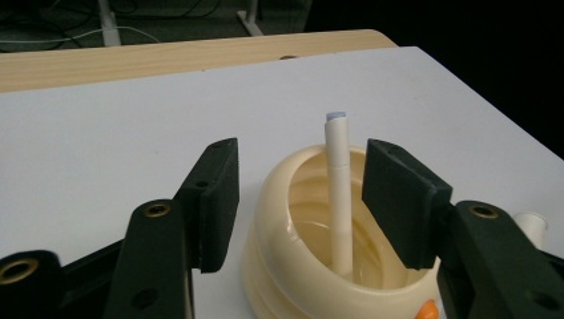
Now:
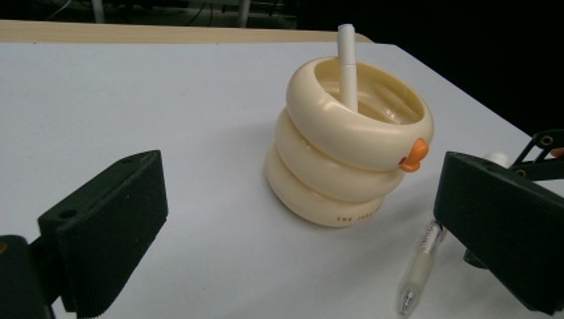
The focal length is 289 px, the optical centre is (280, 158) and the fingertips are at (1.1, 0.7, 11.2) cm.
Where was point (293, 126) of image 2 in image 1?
[261, 262]
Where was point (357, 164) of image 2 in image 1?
out of view
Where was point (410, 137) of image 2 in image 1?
[407, 306]
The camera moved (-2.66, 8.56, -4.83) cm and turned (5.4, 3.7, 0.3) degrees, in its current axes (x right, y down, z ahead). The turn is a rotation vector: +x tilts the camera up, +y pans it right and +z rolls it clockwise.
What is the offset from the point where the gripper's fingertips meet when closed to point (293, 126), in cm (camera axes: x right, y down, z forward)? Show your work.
Match in image 1: (261, 262)
Lens distortion: small
With the camera's turn undone = (261, 262) rotated by (-5.4, -3.7, -0.3) degrees = (242, 295)
Parallax in y = 295 - 126 = 169 px
Pixels from centre = 295 - 158 = 137 px
Depth = (focal length * move down - pixels from centre * move ahead) / parallax = (289 * 8.56 - 137 * (-4.83)) / 169 = (2473.84 - (-661.71)) / 169 = 3135.55 / 169 = 18.6 cm
Right of the camera = (x - centre x) * depth / focal length = (293 - 280) * 18.6 / 289 = 0.8 cm
Down from the camera = (y - centre y) * depth / focal length = (126 - 158) * 18.6 / 289 = -2.1 cm
Offset = (right, down, depth) - fingertips = (0.8, -2.1, 18.6) - (1.1, 0.7, 11.2) = (-0.3, -2.8, 7.4) cm
Is that point where the fingertips would close? no
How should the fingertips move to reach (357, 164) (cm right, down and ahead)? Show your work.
Match in image 1: out of view, so can't triangulate
Depth ~ 17.3 cm
Right of the camera = (x - centre x) * depth / focal length = (357 - 280) * 17.3 / 289 = 4.6 cm
Down from the camera = (y - centre y) * depth / focal length = (164 - 158) * 17.3 / 289 = 0.4 cm
Offset = (right, down, depth) - fingertips = (4.6, 0.4, 17.3) - (1.1, 0.7, 11.2) = (3.5, -0.3, 6.1) cm
Is that point where the fingertips would close? no
